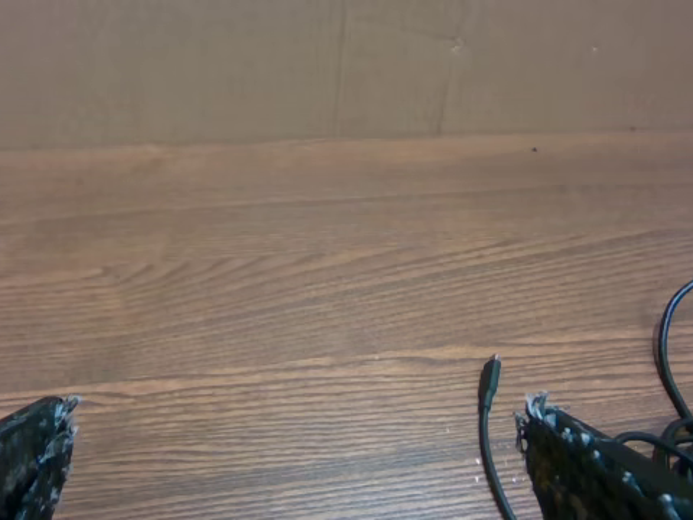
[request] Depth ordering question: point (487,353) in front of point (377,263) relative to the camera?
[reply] Yes.
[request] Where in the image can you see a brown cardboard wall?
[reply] (275,72)
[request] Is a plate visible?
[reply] No.
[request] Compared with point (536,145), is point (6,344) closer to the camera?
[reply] Yes.
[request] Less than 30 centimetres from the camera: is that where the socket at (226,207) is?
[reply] No socket visible.
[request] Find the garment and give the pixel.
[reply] Not visible.
